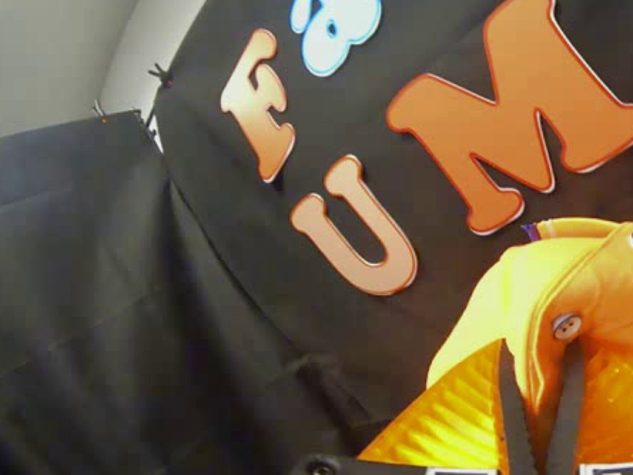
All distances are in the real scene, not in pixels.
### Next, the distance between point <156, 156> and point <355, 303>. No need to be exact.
My estimate is 87 centimetres.

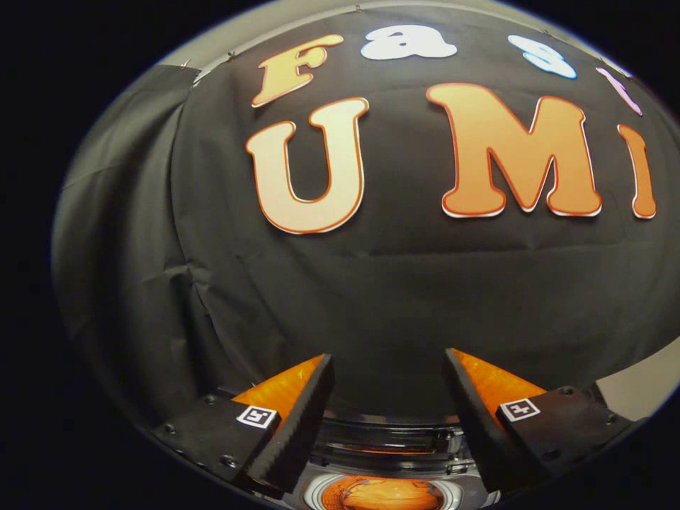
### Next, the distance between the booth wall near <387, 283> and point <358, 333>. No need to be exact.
My estimate is 18 centimetres.

